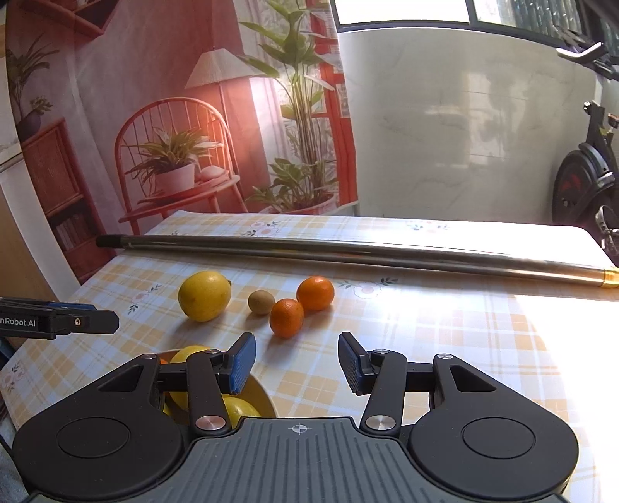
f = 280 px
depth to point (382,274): 0.338 meters
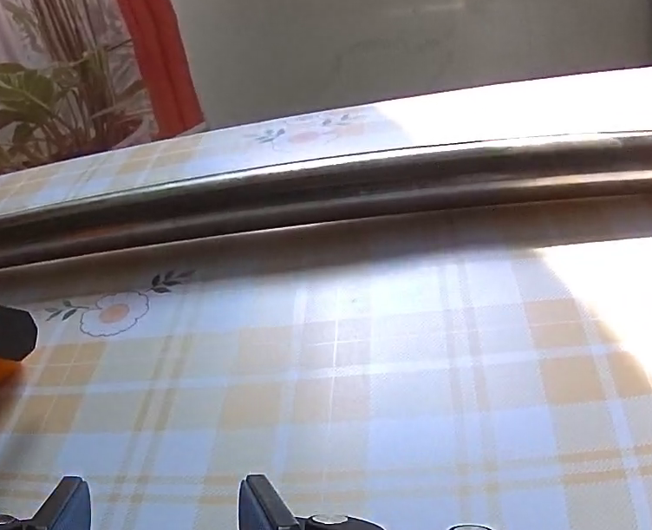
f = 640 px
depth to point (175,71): 1.131 meters
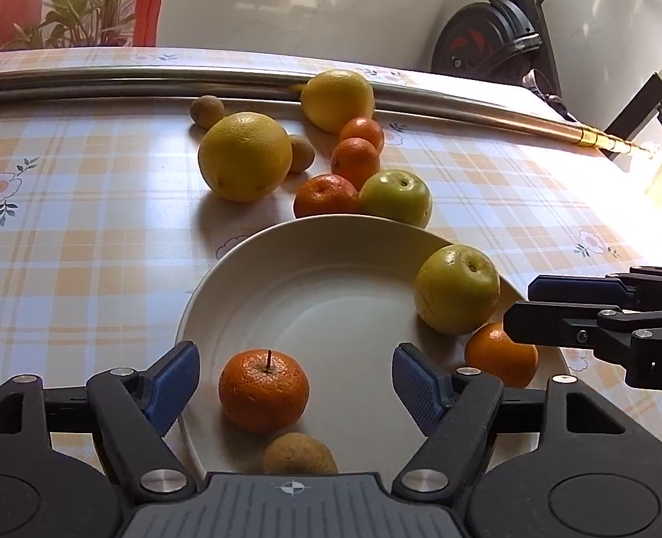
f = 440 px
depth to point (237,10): 1.243 meters
